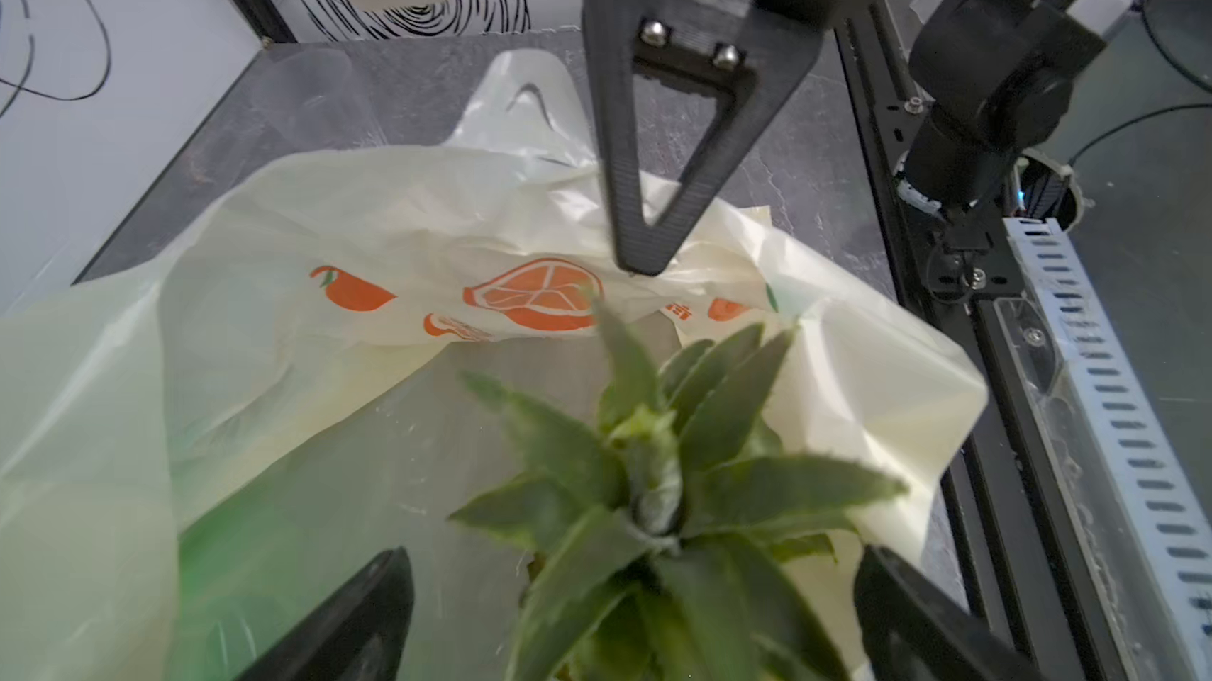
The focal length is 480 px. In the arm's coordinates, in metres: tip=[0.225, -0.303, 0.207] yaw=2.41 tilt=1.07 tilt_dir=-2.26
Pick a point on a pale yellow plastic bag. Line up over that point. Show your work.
Pale yellow plastic bag: at (326, 240)
Going straight down, the gripper lands at: (664, 620)
Offset right in the picture ≈ -0.108 m
Offset up in the picture ≈ 0.098 m
Picture right, in the arm's axes = (cos(yaw), sin(yaw)) = (cos(2.41), sin(2.41)) = (-0.744, 0.668)
Picture up, in the arm's axes = (-sin(yaw), cos(yaw)) = (-0.668, -0.744)
Move = offset right × picture right + offset up × picture up = -0.108 × (-0.744, 0.668) + 0.098 × (-0.668, -0.744) = (0.015, -0.145) m
New position = tip + move = (0.225, -0.303) + (0.015, -0.145) = (0.240, -0.448) m
Length of the move = √(0.015² + (-0.145)²) = 0.146 m
Lined up to begin with (within 0.02 m)? 0.146 ≥ 0.02, so no
